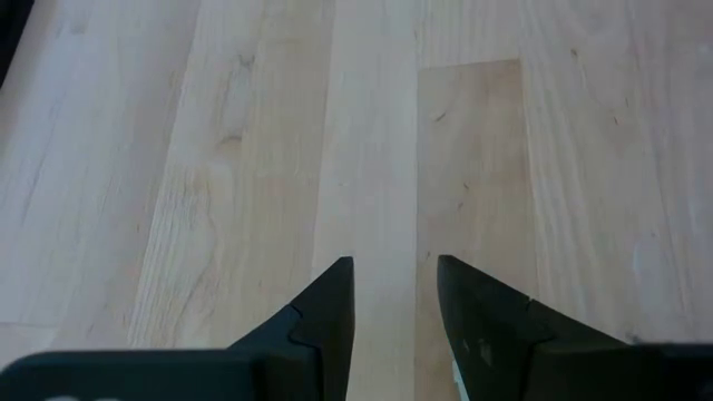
* **the surface at (413, 219)-to-surface at (107, 314) depth gap (centimetres):** 2.5
* **depth of the surface at (206, 334) (centimetres):** 17.1
* **spatial distance the surface at (576, 99) to the surface at (206, 334) (centimetres):** 20.3
* **camera-to-surface at (121, 193) distance (centimetres):** 21.0
* **the surface at (51, 64) vs the surface at (576, 99) nearer:** surface at (576, 99)
* **the surface at (46, 267) range from camera (centimetres):** 20.8
* **range the surface at (121, 193) to the surface at (107, 314) (centimetres):** 6.8
